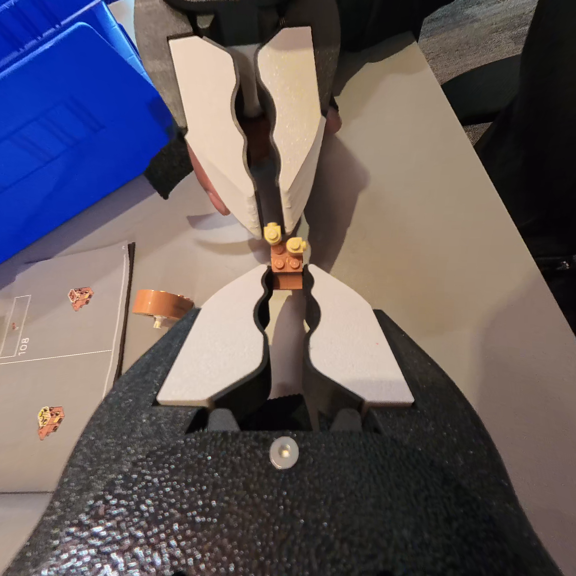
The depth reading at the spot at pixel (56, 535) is 4 centimetres.
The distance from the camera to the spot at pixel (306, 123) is 11 centimetres.
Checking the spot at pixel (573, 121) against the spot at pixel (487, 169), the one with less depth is the spot at pixel (573, 121).
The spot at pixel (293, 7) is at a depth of 11 centimetres.
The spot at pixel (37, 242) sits 25 centimetres from the camera.
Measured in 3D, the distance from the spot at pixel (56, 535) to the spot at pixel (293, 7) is 19 centimetres.
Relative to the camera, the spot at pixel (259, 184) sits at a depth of 21 centimetres.
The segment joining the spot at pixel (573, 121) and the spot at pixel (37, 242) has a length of 45 centimetres.
